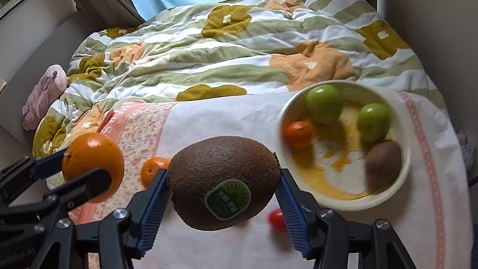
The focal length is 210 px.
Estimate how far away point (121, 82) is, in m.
0.904
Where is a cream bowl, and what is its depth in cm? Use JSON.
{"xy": [385, 193], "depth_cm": 16.9}
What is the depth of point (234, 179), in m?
0.091
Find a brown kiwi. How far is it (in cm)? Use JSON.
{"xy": [223, 181], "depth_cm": 9.0}
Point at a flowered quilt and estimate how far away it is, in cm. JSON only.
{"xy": [222, 52], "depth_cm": 76.7}
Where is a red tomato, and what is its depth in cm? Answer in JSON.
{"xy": [276, 219], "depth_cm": 20.4}
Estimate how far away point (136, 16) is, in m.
1.335
